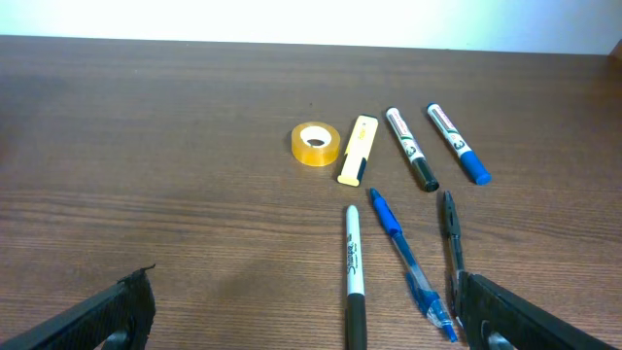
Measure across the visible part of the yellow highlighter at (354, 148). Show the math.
Actual size ≈ 2.5 cm
Opposite edges: (347, 146), (369, 154)
Apparent size = √((369 − 347)² + (154 − 146)²) = 23 px
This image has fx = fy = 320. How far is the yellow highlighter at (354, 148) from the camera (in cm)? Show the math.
Distance from the camera = focal length × actual size ÷ apparent size = 320 × 2.5 ÷ 23 = 34.8 cm
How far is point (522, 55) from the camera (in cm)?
56.4
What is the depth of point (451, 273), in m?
0.252
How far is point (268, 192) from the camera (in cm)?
30.9
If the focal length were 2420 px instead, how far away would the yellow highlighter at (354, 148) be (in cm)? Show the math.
Distance from the camera = focal length × actual size ÷ apparent size = 2420 × 2.5 ÷ 23 = 263.0 cm
